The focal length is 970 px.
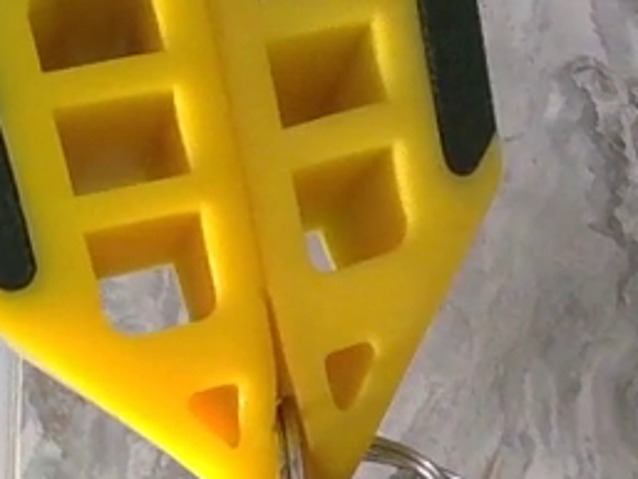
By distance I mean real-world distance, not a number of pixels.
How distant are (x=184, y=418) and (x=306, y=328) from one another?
1.4 cm

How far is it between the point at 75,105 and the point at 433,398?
1.091 feet

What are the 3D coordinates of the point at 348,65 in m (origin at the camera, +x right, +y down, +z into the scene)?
(0.003, -0.017, 0.093)

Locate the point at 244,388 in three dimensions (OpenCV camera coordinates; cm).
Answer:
(-0.7, 1.3, 8.9)

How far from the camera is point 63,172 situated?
0.265 feet

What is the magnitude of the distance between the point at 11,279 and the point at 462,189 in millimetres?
42

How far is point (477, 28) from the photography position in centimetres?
9.0

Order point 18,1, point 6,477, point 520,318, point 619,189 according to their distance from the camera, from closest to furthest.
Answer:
point 18,1, point 6,477, point 520,318, point 619,189

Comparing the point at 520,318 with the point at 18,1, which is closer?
the point at 18,1

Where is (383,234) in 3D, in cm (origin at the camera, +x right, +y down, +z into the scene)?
(0.6, -0.1, 9.5)

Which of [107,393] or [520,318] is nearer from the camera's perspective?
[107,393]

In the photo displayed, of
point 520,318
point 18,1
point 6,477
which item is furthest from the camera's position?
point 520,318

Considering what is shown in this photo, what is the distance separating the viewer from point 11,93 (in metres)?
0.079

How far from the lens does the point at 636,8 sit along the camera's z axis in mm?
511

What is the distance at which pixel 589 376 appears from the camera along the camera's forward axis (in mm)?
409

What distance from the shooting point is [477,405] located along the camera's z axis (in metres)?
0.398

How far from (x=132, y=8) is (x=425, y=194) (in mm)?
32

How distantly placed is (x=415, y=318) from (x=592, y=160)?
1.282 ft

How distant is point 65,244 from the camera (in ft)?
0.269

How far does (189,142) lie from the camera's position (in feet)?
0.275

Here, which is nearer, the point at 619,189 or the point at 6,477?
the point at 6,477

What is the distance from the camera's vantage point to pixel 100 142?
0.087m
